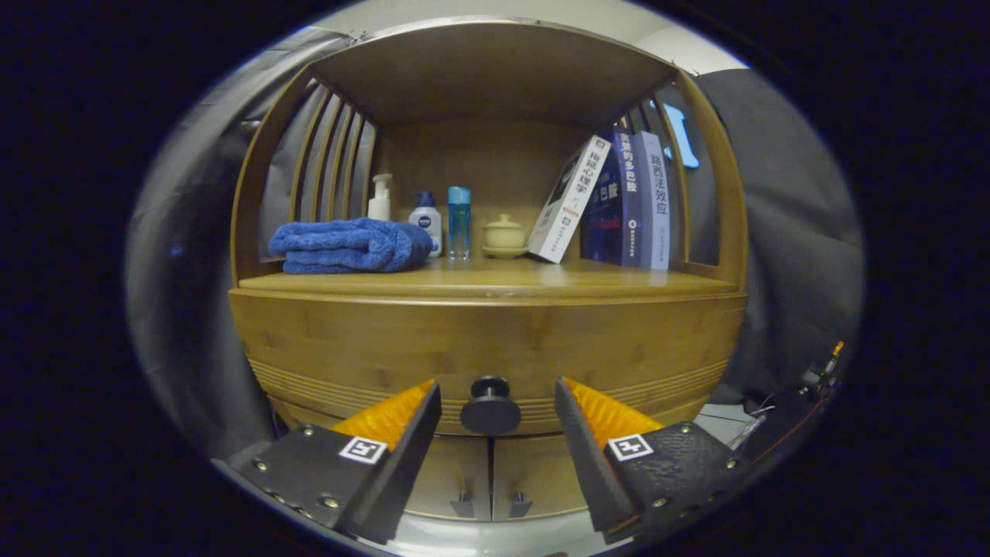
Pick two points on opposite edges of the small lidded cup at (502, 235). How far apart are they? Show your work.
True size ≈ 6.9 cm
Endpoints: (483, 235), (526, 235)
Size in pixels = 526 − 483 = 43 px
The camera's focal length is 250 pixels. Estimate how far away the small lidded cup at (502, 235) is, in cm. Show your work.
Distance from the camera = focal length × true size / size in pixels = 250 × 6.9 / 43 = 40.1 cm
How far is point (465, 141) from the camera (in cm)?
46.7
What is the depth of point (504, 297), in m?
0.166
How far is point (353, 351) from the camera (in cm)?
15.7
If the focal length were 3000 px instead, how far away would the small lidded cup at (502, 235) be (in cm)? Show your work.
Distance from the camera = focal length × true size / size in pixels = 3000 × 6.9 / 43 = 481.4 cm
